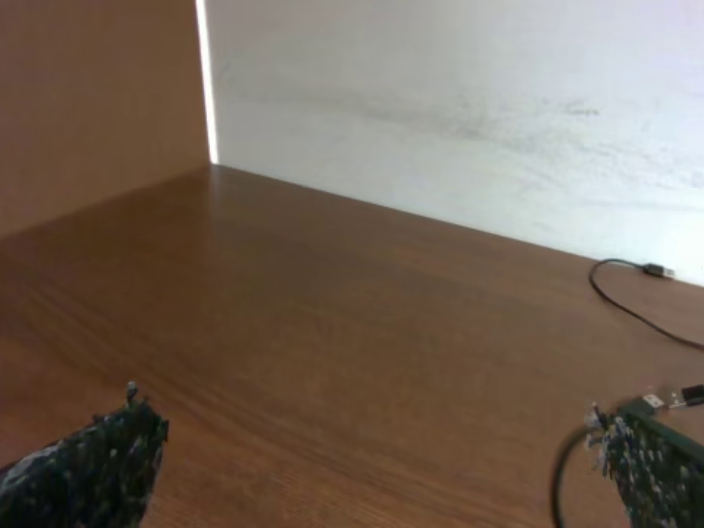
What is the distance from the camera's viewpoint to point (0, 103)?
49.1 centimetres

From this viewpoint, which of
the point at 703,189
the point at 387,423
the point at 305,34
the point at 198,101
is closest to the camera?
the point at 387,423

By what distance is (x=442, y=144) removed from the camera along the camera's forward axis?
0.601 meters

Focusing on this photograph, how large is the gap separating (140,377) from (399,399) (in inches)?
7.36

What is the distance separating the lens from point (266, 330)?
41.0 centimetres

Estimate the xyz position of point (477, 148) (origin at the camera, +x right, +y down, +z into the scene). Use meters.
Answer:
(0.157, -0.144, 0.583)

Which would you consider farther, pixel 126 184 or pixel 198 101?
pixel 198 101

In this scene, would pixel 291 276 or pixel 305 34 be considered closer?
pixel 291 276

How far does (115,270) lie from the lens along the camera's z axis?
1.572ft

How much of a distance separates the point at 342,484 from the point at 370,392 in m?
0.080

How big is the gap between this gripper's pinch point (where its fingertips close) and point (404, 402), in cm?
26.0

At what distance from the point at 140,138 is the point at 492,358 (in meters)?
0.527

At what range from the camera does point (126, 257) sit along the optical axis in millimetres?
503

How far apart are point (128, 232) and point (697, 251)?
65.0cm

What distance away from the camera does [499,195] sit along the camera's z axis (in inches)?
23.44

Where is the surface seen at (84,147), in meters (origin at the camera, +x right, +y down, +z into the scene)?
(-0.308, -0.135, 0.579)

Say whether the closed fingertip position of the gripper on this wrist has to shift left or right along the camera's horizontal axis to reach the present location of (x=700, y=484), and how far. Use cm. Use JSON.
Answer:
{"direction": "right", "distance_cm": 4.5}

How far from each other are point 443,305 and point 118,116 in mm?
459

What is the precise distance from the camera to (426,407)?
341 millimetres

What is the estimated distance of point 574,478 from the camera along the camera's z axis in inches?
11.46

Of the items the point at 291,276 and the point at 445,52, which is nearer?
the point at 291,276

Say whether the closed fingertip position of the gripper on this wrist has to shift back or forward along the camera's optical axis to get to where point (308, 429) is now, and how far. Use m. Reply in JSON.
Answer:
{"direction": "forward", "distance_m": 0.225}

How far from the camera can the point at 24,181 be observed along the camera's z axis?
0.529 m

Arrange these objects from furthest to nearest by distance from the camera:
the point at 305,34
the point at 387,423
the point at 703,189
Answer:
the point at 305,34 > the point at 703,189 > the point at 387,423

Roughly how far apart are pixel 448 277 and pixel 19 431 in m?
0.375

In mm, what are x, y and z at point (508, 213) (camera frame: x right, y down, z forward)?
(202, -65, 600)

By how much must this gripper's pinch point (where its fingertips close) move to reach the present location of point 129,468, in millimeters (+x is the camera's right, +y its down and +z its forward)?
(-47, 2, -8)
